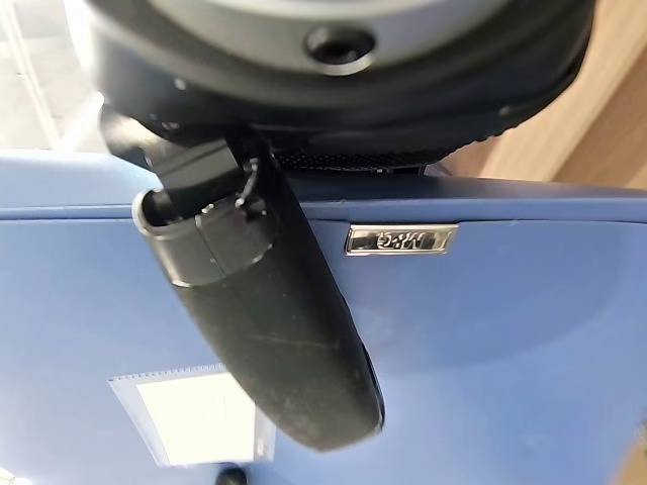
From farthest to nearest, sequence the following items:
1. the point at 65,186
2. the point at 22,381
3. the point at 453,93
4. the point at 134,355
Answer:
the point at 22,381 > the point at 134,355 > the point at 65,186 > the point at 453,93

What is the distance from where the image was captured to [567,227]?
84mm

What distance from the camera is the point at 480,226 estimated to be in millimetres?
84

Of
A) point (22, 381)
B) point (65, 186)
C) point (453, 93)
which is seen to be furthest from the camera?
point (22, 381)

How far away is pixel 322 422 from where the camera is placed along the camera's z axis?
0.246 ft

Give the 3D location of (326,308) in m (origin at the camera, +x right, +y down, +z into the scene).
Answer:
(0.001, 0.011, 0.062)

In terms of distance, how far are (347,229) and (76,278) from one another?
0.247 ft

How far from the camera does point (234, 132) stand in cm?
5.2

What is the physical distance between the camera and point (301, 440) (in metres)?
0.079

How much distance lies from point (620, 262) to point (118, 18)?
0.423 ft

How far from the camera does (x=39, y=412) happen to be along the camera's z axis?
17.0 centimetres

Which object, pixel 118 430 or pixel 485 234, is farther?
pixel 118 430

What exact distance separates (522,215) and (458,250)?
0.059 feet

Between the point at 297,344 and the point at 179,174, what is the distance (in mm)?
38

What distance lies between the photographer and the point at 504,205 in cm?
8.1

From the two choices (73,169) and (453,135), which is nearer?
(453,135)

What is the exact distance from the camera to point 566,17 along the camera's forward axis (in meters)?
0.042

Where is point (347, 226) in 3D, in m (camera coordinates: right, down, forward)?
(0.007, -0.007, 0.084)

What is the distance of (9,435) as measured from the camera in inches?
7.28

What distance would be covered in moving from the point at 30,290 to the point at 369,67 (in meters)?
0.104

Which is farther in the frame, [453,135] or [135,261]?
[135,261]

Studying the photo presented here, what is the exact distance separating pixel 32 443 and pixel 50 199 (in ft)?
0.686

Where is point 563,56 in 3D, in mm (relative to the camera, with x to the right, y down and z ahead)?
(37, -30, 47)
